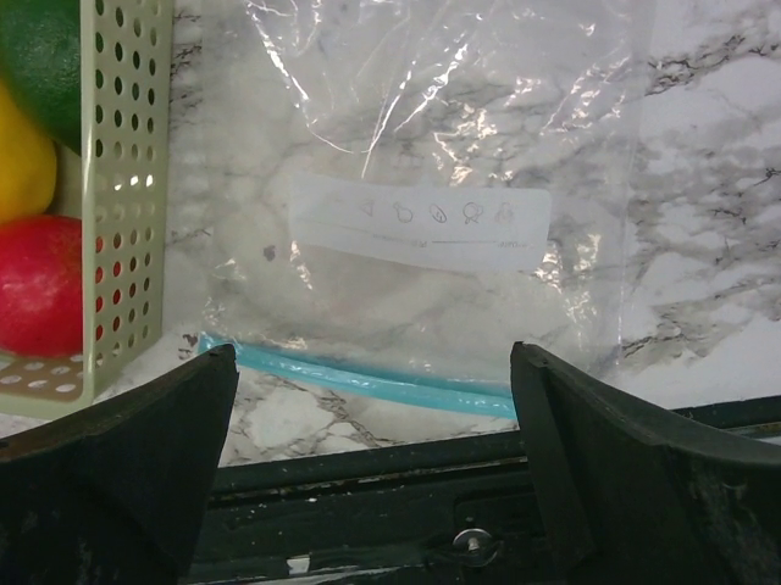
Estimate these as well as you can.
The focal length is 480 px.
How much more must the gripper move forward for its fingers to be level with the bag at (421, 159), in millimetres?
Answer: 158
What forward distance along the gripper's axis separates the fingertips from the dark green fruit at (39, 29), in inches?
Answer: 5.8
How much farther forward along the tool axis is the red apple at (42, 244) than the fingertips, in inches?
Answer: 3.5
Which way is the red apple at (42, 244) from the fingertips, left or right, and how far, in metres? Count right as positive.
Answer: -0.166
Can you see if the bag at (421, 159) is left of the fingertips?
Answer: No.
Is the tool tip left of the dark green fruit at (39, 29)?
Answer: No.
